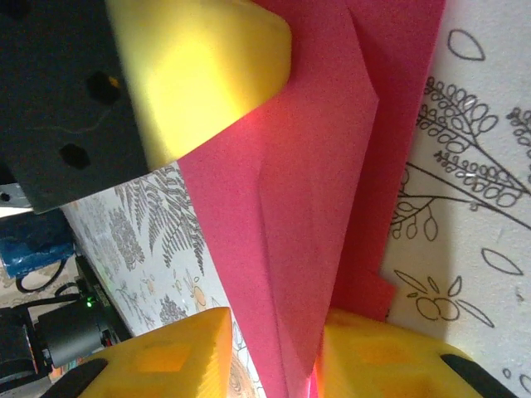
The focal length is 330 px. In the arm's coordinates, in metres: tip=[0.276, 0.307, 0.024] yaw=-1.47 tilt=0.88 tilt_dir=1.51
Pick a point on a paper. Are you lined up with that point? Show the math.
Paper: at (271, 182)
Where the gripper would land if lowered straight down: (292, 309)
Gap right in the picture ≈ -0.009 m
Gap up in the picture ≈ 0.038 m
Picture right, in the arm's axes = (cos(yaw), sin(yaw)) = (cos(-1.47), sin(-1.47)) = (0.101, -0.995)
Picture up, in the arm's axes = (-sin(yaw), cos(yaw)) = (0.995, 0.101)
Move = gap right * picture right + gap up * picture up = -0.009 * (0.101, -0.995) + 0.038 * (0.995, 0.101) = (0.037, 0.013) m
Goal = tip + move = (0.276, 0.307) + (0.037, 0.013) = (0.313, 0.320) m
Distance to move = sqrt(0.037^2 + 0.013^2) = 0.039 m
Lined up (within 0.02 m)? 0.039 >= 0.02, so no
